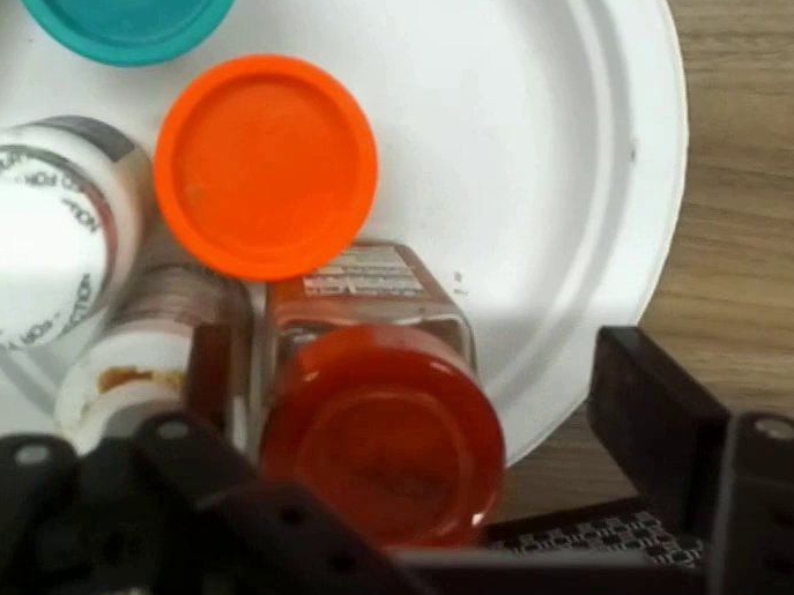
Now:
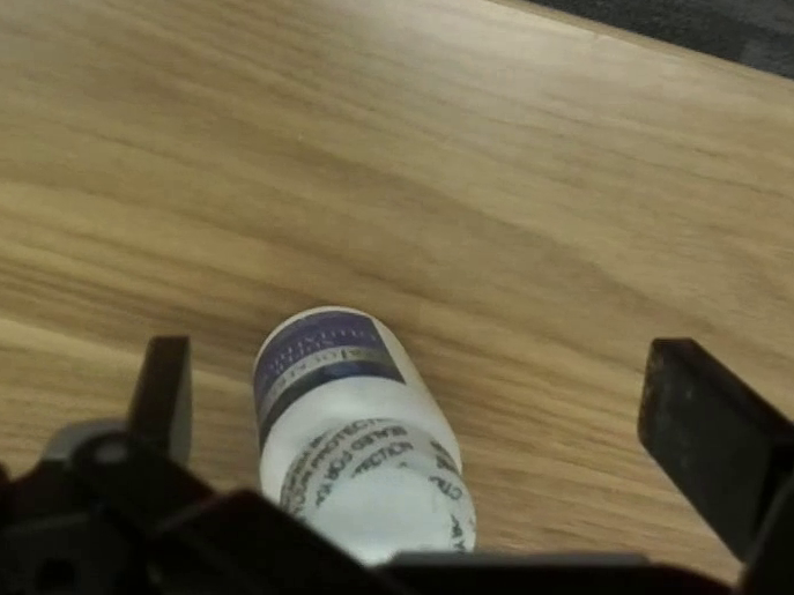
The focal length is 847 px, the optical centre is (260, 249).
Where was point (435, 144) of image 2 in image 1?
out of view
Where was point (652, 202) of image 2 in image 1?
out of view
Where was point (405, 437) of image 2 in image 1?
out of view
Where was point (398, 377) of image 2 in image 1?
out of view
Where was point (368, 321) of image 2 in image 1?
out of view
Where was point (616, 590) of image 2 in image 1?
on the gripper
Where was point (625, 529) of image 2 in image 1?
out of view
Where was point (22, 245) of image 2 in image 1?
out of view
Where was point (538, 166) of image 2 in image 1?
out of view
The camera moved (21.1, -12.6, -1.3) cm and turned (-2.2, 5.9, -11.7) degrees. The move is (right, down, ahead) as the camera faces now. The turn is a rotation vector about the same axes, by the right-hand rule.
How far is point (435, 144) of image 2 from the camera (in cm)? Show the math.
In image 1: out of view, so can't triangulate
Estimated depth: about 23.9 cm
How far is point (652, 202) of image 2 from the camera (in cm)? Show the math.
In image 1: out of view, so can't triangulate
Estimated depth: about 24.7 cm
